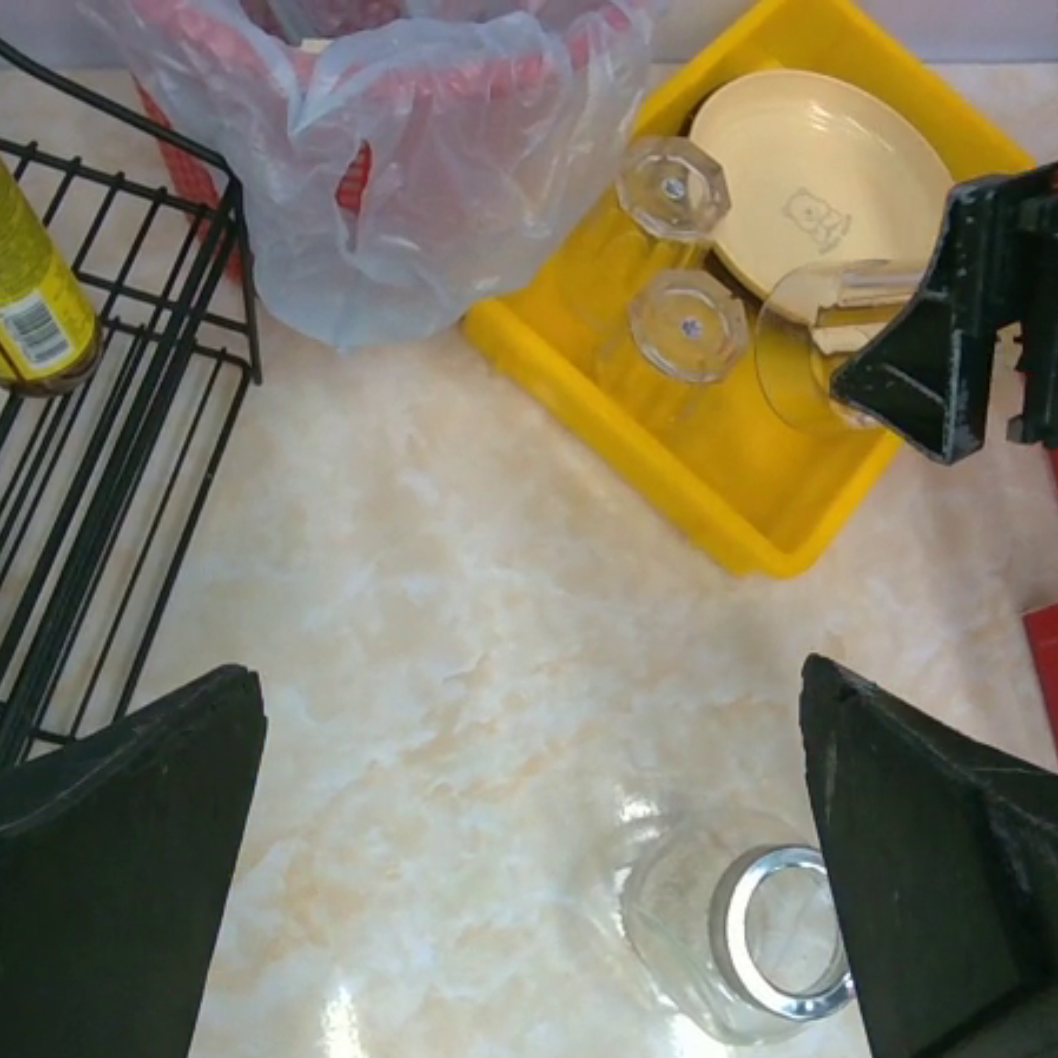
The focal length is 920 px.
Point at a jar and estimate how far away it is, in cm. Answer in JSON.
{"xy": [726, 906], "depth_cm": 37.6}
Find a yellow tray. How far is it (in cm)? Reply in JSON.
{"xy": [778, 519], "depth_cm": 54.9}
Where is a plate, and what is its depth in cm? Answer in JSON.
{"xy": [830, 175], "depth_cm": 62.2}
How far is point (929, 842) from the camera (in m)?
0.10
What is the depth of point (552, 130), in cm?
33.6
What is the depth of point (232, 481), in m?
0.49
